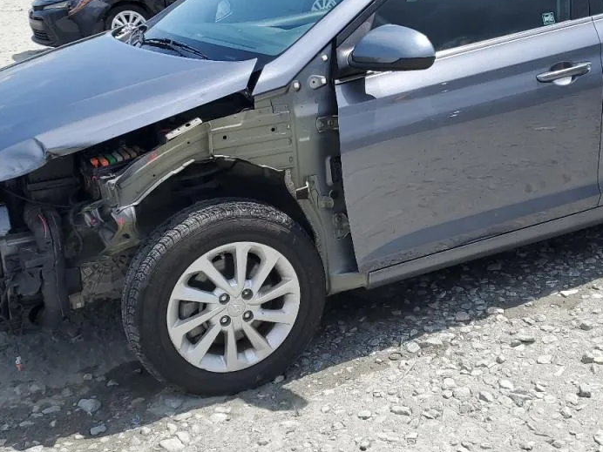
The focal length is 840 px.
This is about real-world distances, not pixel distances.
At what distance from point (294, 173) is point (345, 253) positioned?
41 cm

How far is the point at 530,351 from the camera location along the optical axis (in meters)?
3.48

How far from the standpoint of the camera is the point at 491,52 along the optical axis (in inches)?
135

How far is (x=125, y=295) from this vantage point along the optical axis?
314cm

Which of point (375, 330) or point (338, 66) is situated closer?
point (338, 66)

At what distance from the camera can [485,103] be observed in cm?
339

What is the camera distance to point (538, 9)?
11.7 ft

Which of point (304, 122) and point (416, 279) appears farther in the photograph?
point (416, 279)

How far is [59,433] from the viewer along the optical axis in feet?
10.8

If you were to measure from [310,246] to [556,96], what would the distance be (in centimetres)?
125

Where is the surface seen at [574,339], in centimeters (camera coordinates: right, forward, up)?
(116, 353, -48)

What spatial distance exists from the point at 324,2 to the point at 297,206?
0.86 m

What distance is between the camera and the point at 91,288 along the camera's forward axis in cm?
331

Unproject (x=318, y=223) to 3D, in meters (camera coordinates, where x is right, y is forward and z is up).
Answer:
(0.07, 3.34, 0.01)

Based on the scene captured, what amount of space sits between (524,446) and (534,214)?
1.15 m

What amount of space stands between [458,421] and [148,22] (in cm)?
256

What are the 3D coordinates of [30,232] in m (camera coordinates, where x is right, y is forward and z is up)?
(-1.00, 3.25, -0.02)

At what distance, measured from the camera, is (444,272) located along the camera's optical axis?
425 cm

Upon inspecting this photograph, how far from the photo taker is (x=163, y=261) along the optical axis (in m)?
3.09

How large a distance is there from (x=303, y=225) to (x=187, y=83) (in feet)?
2.36

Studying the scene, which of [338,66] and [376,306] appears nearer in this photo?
[338,66]
